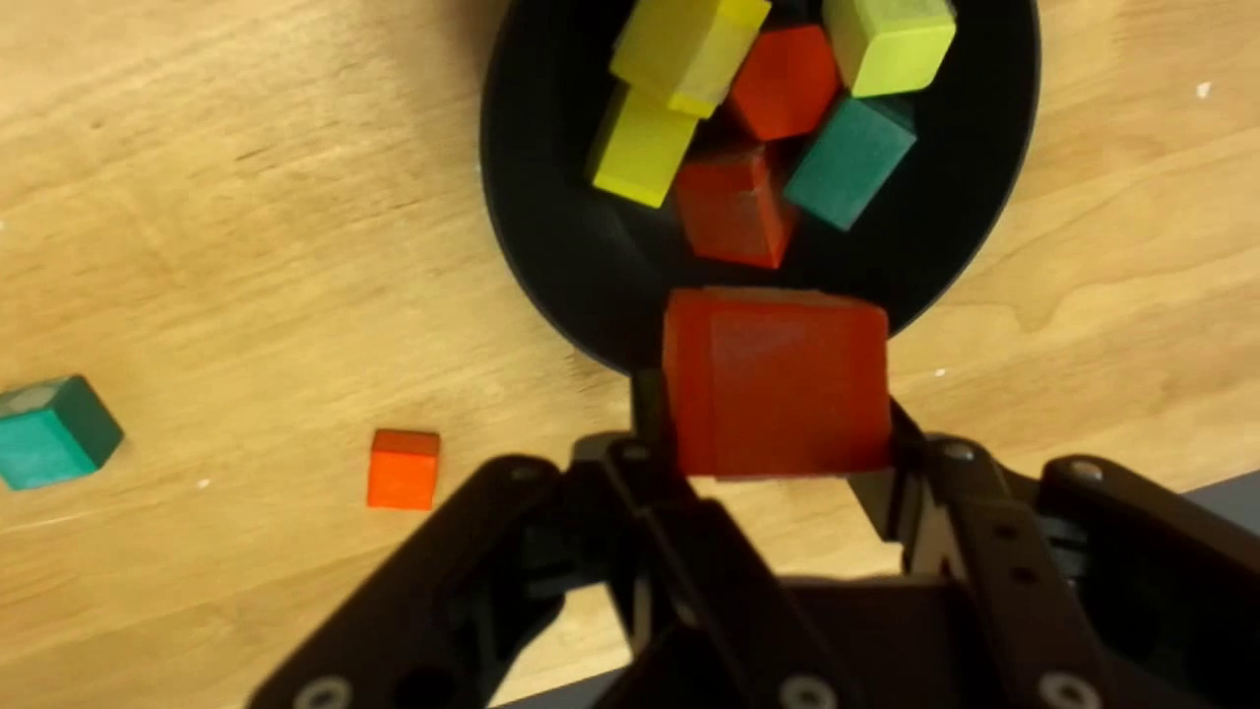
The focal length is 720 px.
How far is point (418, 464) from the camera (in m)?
0.315
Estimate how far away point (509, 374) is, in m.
0.320
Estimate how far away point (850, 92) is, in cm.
23.8
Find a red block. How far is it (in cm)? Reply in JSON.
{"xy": [788, 383], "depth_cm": 14.0}
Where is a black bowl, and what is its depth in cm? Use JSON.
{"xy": [551, 247], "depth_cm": 24.9}
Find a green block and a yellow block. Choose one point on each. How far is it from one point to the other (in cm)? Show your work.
Green block: at (850, 161), depth ~ 24.5 cm
Yellow block: at (641, 149), depth ~ 25.2 cm
Difference in the image plane ~ 7.1 cm
Depth difference = 25.2 - 24.5 = 0.7 cm
Distance = sqrt(difference in the image plane**2 + depth difference**2) = sqrt(7.1**2 + 0.7**2) = 7.1 cm
